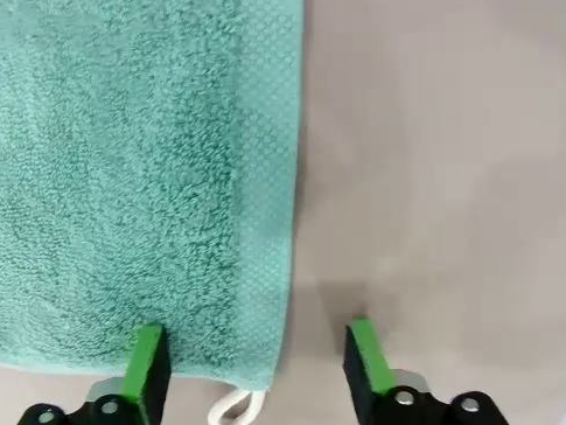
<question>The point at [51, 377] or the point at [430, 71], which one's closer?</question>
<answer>The point at [430, 71] is closest.</answer>
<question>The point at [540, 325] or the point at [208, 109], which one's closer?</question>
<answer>The point at [208, 109] is closest.</answer>
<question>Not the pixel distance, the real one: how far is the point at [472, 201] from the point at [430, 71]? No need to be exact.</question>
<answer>Just about 2 inches.</answer>
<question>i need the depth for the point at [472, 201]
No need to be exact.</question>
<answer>Around 5 inches.</answer>
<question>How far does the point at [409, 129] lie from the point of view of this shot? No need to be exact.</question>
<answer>The depth is 5 inches.</answer>
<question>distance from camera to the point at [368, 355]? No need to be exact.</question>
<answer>It's roughly 5 inches from the lens.</answer>
